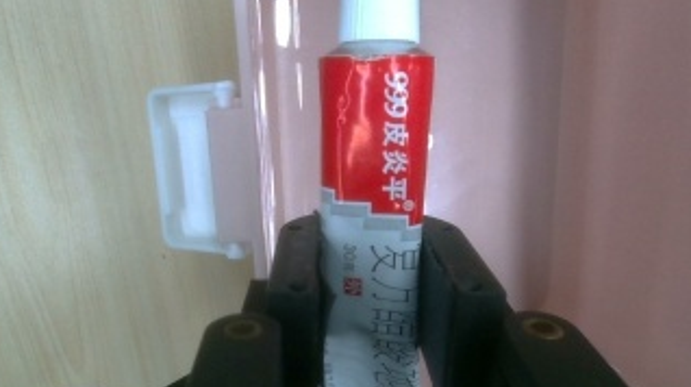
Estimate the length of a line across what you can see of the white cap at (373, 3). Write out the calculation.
Actual size ≈ 1.1 cm
Opposite edges: (342, 3), (418, 3)
Apparent size = 418 − 342 = 76 px
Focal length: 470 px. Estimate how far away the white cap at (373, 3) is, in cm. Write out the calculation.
Distance = focal length × actual size / apparent size = 470 × 1.1 / 76 = 6.8 cm
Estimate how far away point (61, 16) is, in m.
0.216
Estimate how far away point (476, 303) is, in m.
0.071
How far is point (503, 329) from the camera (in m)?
0.069
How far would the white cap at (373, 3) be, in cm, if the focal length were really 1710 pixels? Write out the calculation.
Distance = focal length × actual size / apparent size = 1710 × 1.1 / 76 = 24.8 cm
